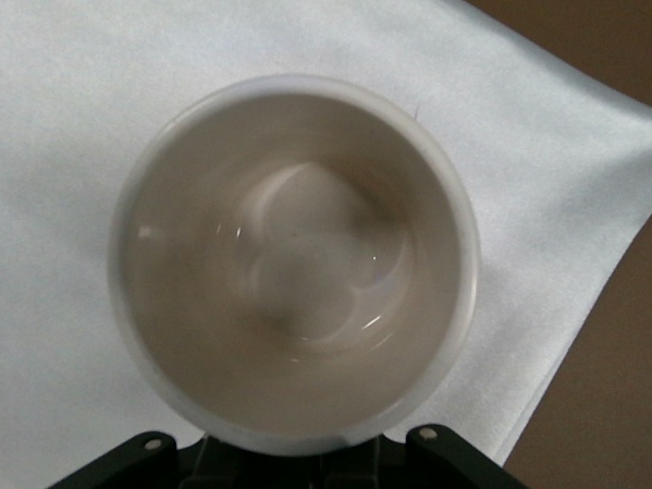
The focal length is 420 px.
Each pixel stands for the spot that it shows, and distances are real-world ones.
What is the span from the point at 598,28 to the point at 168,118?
210 millimetres

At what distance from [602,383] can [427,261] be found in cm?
10.5

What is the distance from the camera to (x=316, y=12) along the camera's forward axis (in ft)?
0.651

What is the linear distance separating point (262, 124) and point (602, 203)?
159 mm

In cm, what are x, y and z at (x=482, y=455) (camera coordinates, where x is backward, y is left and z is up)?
(-10.0, -3.8, -5.1)

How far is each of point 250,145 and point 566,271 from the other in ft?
0.493

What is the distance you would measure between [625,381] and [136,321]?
21.4cm

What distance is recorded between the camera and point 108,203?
194mm

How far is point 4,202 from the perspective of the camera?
192 mm

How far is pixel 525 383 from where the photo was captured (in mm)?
188

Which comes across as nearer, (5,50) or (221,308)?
(221,308)

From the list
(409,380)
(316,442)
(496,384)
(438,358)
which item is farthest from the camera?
(496,384)

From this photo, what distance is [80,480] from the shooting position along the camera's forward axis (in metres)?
0.096

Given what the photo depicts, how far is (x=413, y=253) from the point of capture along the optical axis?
0.181 metres

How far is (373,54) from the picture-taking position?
19.8 centimetres

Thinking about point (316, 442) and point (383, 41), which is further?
point (383, 41)

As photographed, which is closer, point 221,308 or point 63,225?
point 221,308

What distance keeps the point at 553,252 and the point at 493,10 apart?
0.119 m

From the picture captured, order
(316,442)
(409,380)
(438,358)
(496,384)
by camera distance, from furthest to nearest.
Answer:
(496,384) → (438,358) → (409,380) → (316,442)

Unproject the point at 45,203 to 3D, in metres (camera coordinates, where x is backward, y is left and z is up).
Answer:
(-0.193, 0.130, 0.019)

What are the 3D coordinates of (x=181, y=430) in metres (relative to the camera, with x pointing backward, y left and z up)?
(-0.187, 0.065, -0.084)

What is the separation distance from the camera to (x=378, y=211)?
0.587 feet

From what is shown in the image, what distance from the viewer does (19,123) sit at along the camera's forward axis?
19.4 centimetres
